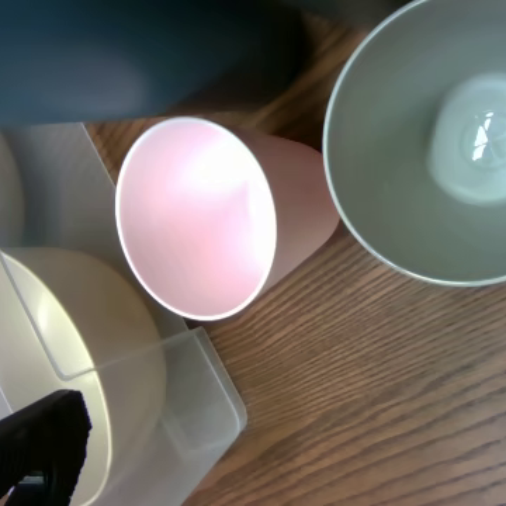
The in-plane displacement between the gripper axis and the bowl seen at column 479, row 117 amounts to 75 millimetres to the right and 43 millimetres up.
Compared with the fingertips, the pink cup seen at column 226, row 212 sits off to the side by 34 millimetres to the left.
The remaining forward travel before the fingers are even with the bowl seen at column 479, row 117 is 122 millimetres.
The pink cup seen at column 226, row 212 lies ahead of the gripper tips, along the gripper axis, by 135 millimetres.
